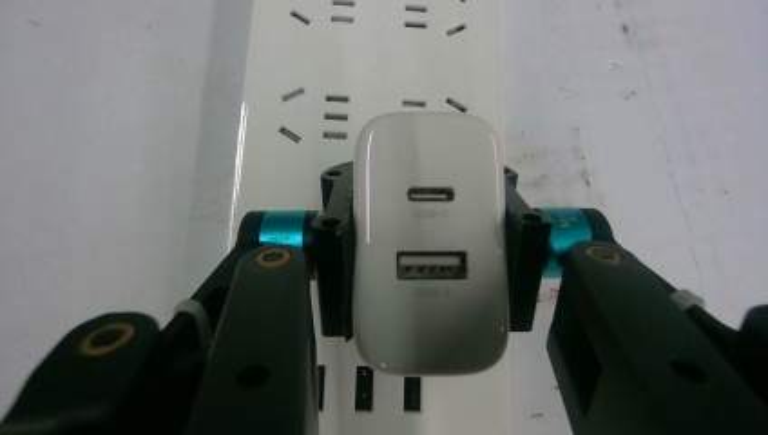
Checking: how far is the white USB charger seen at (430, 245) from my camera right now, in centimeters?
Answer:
Close to 8.6 centimeters.
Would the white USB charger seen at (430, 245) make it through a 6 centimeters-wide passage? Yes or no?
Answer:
Yes.
